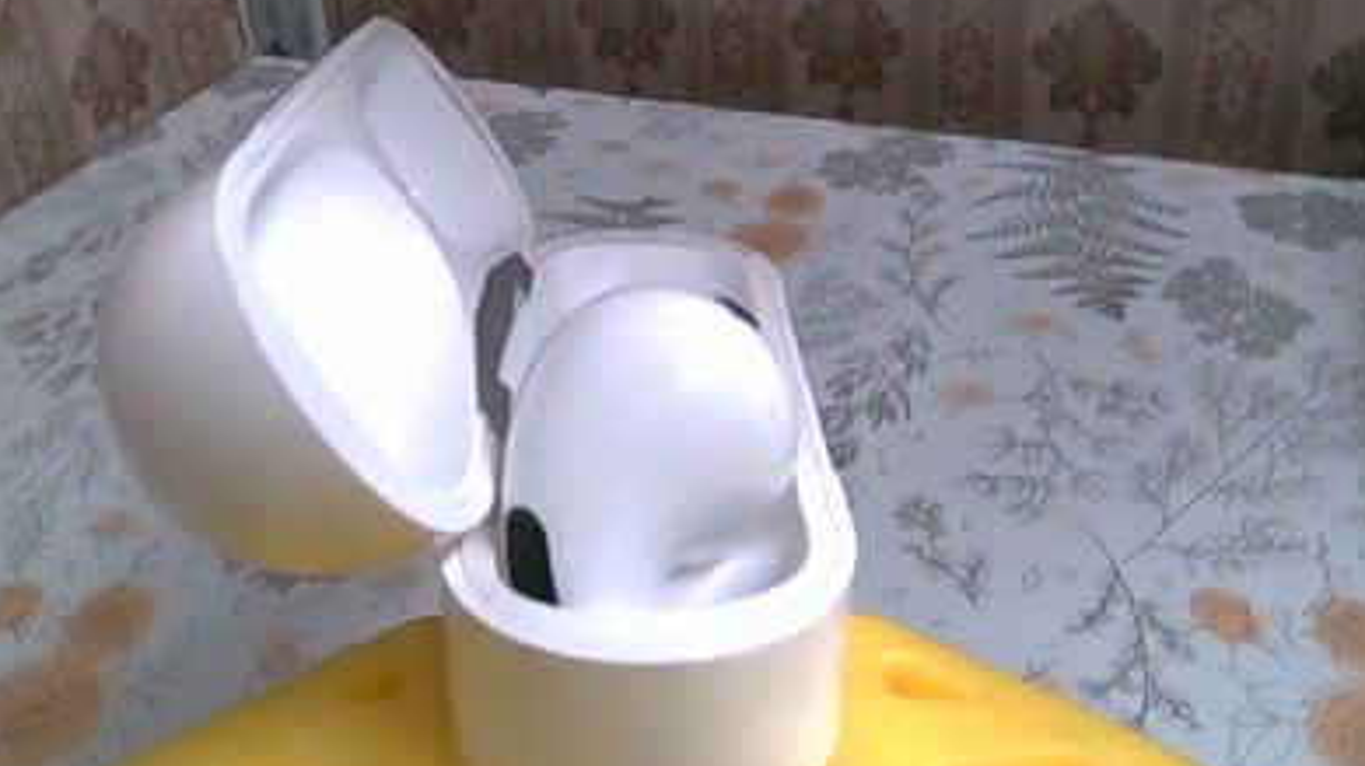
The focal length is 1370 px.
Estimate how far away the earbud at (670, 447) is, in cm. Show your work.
Real size ≈ 1.4 cm
Opposite edges: (505, 447), (796, 447)
Size in pixels = 796 − 505 = 291 px
Distance = focal length × real size / size in pixels = 1370 × 1.4 / 291 = 6.6 cm
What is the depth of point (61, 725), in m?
0.420
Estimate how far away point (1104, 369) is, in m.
0.539
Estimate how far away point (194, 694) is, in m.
0.427
